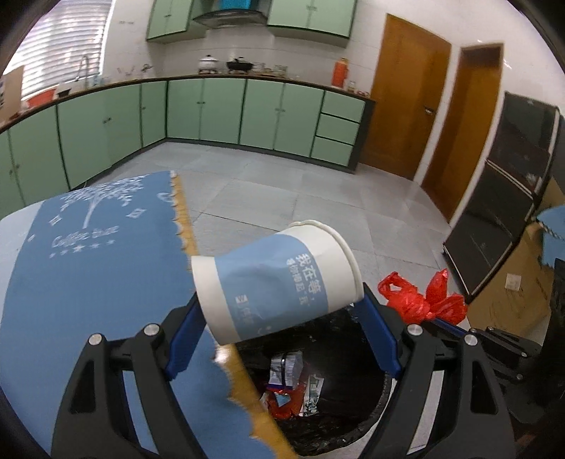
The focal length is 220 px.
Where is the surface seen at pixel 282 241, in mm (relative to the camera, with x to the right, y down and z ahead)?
(-1, 5, 106)

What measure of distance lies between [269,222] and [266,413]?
1081mm

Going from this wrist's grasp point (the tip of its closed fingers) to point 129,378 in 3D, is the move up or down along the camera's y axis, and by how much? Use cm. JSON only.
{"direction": "down", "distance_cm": 8.4}

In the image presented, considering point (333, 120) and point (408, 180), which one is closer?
point (333, 120)

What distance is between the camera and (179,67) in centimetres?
201.3

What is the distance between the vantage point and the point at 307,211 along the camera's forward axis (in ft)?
4.41

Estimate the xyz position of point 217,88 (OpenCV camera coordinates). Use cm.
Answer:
(-66.1, -142.6, 173.8)

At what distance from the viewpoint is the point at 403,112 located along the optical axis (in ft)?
6.59

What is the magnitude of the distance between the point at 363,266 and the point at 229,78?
6.565 feet

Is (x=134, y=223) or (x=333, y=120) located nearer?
(x=134, y=223)

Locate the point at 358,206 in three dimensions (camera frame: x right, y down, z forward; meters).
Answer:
(0.555, -0.192, 1.544)

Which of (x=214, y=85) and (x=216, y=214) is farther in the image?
(x=214, y=85)

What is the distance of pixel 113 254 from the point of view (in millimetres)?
204

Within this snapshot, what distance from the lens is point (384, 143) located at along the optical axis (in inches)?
90.25

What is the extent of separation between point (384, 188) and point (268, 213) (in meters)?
1.33

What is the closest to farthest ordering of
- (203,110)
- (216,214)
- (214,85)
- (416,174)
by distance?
1. (216,214)
2. (214,85)
3. (203,110)
4. (416,174)

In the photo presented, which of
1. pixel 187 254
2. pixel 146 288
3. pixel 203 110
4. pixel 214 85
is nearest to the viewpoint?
pixel 146 288

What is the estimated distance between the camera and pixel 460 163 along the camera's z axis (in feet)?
5.47

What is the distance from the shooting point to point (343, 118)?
175.0 cm

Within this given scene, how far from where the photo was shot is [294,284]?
0.303 feet

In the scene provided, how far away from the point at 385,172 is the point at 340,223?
158.6 centimetres

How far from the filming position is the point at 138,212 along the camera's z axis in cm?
27.5

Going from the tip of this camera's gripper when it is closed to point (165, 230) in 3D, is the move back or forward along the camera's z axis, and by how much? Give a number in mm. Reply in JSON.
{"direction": "forward", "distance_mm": 131}

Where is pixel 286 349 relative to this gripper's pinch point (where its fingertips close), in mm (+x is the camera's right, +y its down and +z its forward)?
(6, 234, 315)

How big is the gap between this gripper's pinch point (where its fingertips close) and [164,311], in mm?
127

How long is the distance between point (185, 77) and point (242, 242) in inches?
78.11

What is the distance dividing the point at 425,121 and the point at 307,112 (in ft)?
5.11
